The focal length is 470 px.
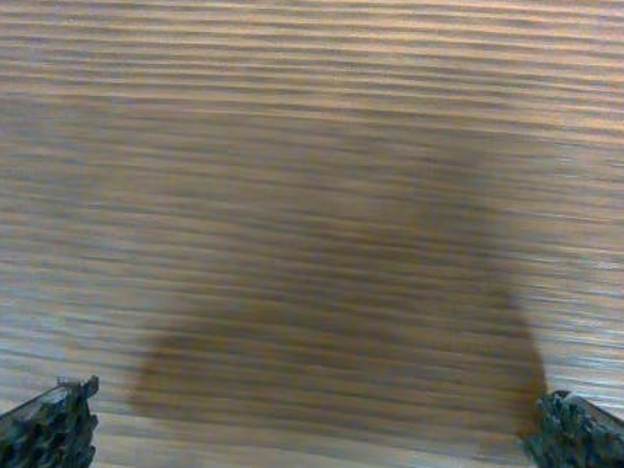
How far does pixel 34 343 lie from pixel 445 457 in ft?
0.313

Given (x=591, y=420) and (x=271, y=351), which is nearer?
(x=591, y=420)

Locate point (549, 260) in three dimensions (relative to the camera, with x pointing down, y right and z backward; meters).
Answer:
(0.006, 0.050, -0.099)

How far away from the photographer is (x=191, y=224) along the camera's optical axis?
0.346 feet

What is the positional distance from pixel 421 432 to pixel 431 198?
0.050 meters

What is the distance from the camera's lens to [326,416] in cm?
10.2

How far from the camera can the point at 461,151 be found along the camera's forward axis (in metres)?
0.101

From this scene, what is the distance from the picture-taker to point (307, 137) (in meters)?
0.104

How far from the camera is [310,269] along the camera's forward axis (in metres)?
0.103

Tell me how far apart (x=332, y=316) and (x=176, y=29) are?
7.3cm

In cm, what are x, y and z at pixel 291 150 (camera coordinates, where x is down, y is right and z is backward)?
(-1.8, -0.4, -10.4)

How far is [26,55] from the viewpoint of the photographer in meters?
0.109

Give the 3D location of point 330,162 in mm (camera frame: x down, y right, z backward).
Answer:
(-16, 4, -103)

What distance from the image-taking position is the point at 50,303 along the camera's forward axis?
0.108 metres

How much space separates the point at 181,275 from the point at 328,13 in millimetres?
66

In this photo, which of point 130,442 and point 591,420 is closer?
point 591,420

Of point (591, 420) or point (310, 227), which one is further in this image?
point (310, 227)

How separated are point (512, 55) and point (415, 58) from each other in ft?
0.068

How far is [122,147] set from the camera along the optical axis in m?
0.107

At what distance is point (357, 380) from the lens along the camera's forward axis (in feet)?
0.334

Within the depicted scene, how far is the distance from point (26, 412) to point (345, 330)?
0.198 ft
